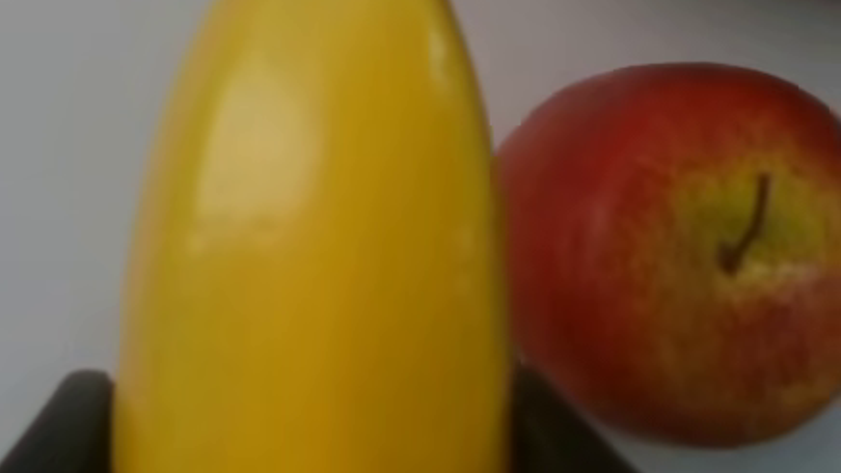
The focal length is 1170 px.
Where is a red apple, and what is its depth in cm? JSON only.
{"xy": [679, 240], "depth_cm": 21.6}
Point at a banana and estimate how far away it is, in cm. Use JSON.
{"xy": [309, 240], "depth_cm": 8.0}
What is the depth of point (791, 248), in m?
0.218
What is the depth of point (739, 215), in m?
0.216
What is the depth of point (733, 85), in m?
0.223
